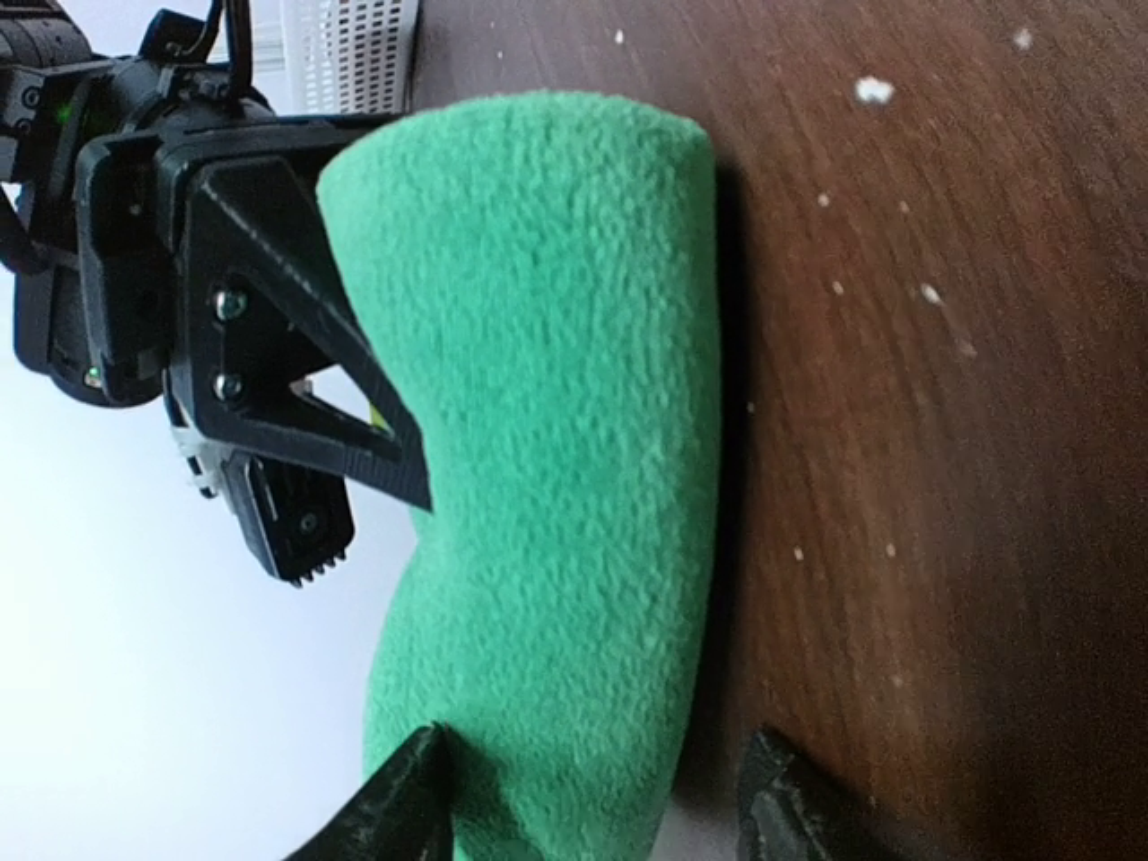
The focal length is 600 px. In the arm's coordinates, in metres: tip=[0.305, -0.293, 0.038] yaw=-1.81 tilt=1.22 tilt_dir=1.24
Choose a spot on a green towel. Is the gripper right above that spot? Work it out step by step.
Green towel: pixel (524, 237)
Going straight down, the gripper lands at: (595, 761)
Offset right in the image ≈ -0.007 m
Offset up in the image ≈ 0.082 m
Image right, in the arm's axes = (cos(yaw), sin(yaw)) = (cos(-1.81), sin(-1.81)) = (-0.237, -0.972)
Image up, in the arm's axes = (-sin(yaw), cos(yaw)) = (0.972, -0.237)
Move = offset right * image right + offset up * image up = -0.007 * (-0.237, -0.972) + 0.082 * (0.972, -0.237) = (0.081, -0.013) m
New position = tip + move = (0.305, -0.293) + (0.081, -0.013) = (0.386, -0.306) m
Length of the move = sqrt(0.081^2 + (-0.013)^2) = 0.082 m
Lined up (within 0.02 m)? 0.082 >= 0.02, so no
